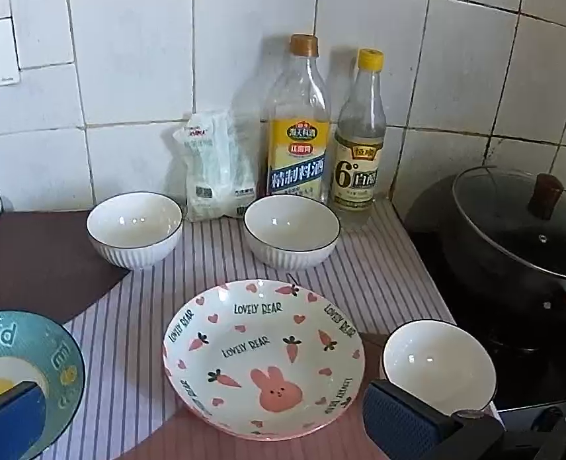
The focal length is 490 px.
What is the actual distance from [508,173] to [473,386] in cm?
34.3

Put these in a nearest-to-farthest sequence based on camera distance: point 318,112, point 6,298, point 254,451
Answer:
point 254,451 < point 6,298 < point 318,112

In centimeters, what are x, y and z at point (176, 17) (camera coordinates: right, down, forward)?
(-12.1, -26.1, 55.4)

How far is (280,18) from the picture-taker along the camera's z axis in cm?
57.4

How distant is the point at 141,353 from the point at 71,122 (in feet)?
1.091

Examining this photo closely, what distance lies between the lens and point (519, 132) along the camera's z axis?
70.5 centimetres

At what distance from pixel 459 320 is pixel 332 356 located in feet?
0.653

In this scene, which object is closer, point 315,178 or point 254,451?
point 254,451

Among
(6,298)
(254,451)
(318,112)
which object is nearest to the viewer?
(254,451)

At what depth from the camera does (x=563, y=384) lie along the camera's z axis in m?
0.529

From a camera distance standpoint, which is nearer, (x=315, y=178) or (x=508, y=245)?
(x=508, y=245)

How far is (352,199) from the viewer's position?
2.170 ft

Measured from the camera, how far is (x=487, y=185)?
62.0 centimetres

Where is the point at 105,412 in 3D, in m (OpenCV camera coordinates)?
(-0.161, 0.169, 0.414)

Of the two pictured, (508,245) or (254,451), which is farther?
(508,245)

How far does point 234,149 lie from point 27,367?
1.219 feet

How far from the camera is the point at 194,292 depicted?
55.0cm

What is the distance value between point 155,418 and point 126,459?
4.9 centimetres

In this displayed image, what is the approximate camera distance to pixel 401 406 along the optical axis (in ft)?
0.367

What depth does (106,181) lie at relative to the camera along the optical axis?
2.191ft

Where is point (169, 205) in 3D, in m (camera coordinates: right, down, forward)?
(-0.139, -0.031, 0.600)

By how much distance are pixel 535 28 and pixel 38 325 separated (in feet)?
2.454

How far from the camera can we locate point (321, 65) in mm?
615
